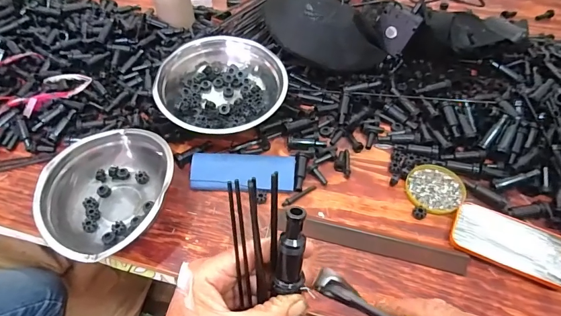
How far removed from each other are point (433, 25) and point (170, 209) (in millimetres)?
576

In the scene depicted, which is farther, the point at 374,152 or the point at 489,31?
the point at 489,31

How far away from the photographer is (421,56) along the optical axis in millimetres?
789

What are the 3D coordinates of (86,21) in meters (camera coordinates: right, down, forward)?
(-0.434, -0.306, 0.817)

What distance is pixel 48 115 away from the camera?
0.67m

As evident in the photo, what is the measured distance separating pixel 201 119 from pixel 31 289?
21.01 inches

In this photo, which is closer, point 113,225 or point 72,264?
point 113,225

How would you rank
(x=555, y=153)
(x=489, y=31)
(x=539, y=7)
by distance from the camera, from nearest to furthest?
1. (x=555, y=153)
2. (x=489, y=31)
3. (x=539, y=7)

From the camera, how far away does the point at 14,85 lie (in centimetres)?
73.3

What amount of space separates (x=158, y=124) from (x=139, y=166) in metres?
0.08

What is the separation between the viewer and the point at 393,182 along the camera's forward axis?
592mm

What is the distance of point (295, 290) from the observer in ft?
0.88

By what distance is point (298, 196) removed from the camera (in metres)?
0.58

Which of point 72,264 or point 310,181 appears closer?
point 310,181

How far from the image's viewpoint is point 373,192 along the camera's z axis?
0.59 m

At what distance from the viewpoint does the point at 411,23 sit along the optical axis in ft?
2.32

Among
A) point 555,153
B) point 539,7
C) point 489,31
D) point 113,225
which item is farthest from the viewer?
point 539,7

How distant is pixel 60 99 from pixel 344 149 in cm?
52.6

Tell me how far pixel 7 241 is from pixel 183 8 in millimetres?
652

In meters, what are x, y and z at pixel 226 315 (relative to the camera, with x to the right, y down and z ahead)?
(-0.037, 0.109, 0.256)

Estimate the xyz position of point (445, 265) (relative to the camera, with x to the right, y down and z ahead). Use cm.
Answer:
(21.8, 14.3, 50.7)

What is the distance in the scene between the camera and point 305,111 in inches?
26.91

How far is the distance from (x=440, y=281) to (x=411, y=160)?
0.639 feet
